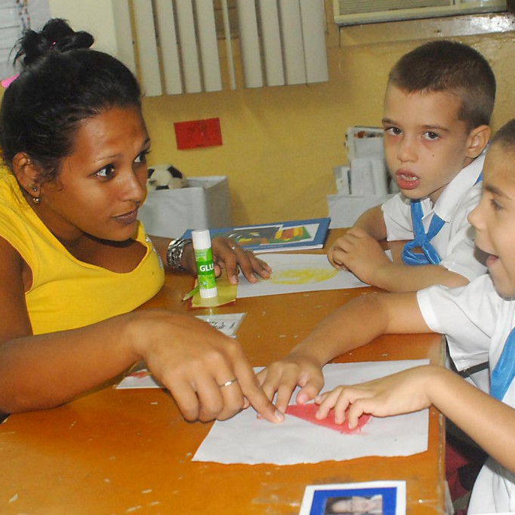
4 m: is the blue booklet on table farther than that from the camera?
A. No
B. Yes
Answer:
A
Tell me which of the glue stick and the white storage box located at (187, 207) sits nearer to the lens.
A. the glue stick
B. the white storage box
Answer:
A
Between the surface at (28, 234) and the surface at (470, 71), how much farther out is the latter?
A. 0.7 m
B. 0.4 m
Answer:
B
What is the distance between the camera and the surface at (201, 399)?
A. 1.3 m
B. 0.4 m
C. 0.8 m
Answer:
A
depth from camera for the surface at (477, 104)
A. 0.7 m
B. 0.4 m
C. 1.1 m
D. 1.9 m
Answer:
D
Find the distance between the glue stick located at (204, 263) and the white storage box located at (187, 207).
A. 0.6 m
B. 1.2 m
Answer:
B
